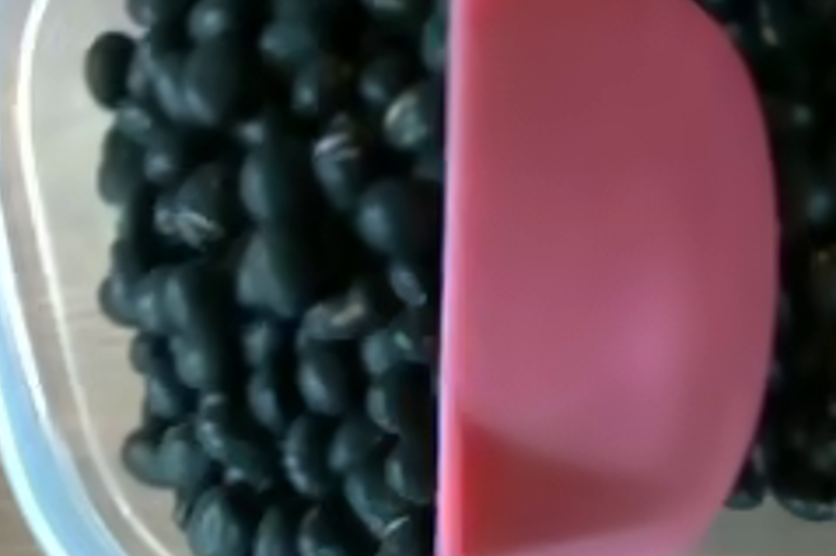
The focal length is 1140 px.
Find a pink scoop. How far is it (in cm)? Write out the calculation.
Position in the image: (606, 319)
Endpoints: (447, 269), (775, 279)
Size in pixels = √((775 − 447)² + (279 − 269)²) = 328 px
Real size ≈ 3.4 cm
Depth = focal length × real size ÷ size in pixels = 1140 × 3.4 ÷ 328 = 11.8 cm
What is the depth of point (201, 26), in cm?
14.7
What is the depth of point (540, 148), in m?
0.11
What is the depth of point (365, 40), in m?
0.14
